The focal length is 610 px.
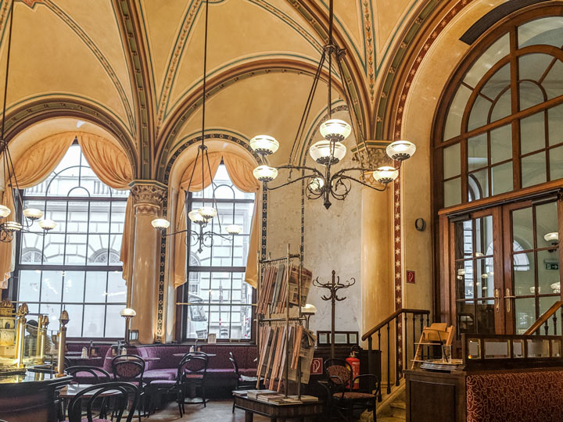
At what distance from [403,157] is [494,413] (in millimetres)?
2618

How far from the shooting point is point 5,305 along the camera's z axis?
582cm

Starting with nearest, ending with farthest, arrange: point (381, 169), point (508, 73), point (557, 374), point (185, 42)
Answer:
1. point (557, 374)
2. point (381, 169)
3. point (508, 73)
4. point (185, 42)

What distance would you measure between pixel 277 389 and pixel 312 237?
21.5 feet

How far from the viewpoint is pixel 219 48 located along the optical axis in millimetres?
10992

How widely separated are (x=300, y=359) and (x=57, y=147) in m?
9.56

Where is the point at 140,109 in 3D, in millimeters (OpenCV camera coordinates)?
(-2649, -1915, 11516)

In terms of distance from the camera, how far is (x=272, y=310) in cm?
565

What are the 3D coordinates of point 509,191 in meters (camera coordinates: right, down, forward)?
(2.87, -0.25, 7.73)

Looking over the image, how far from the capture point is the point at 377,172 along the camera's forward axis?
6.73 m

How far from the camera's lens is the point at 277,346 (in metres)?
5.48

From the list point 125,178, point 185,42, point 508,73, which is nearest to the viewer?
point 508,73

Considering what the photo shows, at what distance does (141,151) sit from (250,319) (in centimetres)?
405

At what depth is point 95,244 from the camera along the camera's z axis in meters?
13.2

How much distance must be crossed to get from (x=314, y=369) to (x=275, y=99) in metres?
7.43

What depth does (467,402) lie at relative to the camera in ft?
15.6

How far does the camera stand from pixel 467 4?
8.05 meters

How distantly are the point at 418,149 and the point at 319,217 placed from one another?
3132 millimetres

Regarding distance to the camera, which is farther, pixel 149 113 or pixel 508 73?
pixel 149 113

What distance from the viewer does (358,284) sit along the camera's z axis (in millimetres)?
10203

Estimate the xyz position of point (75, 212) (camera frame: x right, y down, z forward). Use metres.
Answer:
(-4.46, 0.04, 13.29)

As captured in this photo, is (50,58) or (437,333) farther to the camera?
(50,58)

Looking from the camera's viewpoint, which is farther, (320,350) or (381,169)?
(320,350)
